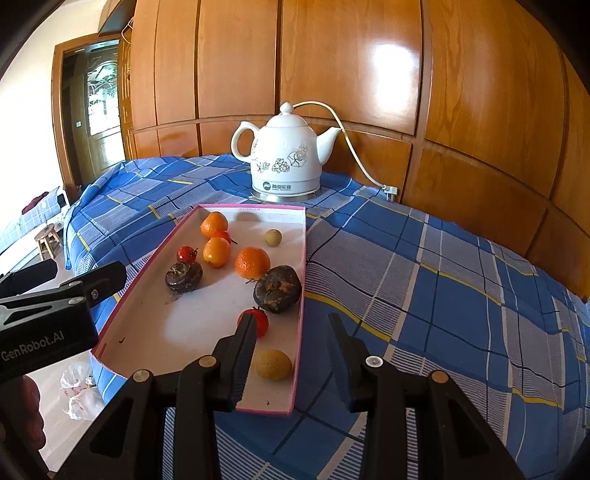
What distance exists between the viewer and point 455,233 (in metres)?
0.385

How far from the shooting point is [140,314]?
21.1 centimetres

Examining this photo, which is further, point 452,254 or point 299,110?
point 299,110

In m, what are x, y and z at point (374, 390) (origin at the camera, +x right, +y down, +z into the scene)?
(0.029, 0.045, 0.065)

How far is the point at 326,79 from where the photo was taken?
0.429m

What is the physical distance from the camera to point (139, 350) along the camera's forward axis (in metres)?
0.176

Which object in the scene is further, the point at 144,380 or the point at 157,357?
the point at 157,357

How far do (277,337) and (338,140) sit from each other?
0.502m

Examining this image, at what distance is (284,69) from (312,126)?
191mm

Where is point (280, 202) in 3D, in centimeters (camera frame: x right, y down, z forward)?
(-1.9, -11.0, 44.4)

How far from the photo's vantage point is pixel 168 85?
2.241 feet

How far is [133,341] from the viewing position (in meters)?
0.183

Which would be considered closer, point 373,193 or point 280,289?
point 280,289

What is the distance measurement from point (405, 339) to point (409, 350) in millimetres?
14

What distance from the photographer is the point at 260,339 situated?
0.201 metres

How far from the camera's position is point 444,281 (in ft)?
0.914

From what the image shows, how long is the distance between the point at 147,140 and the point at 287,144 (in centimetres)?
110.1

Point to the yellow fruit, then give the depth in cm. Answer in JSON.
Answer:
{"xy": [274, 364], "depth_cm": 16.0}
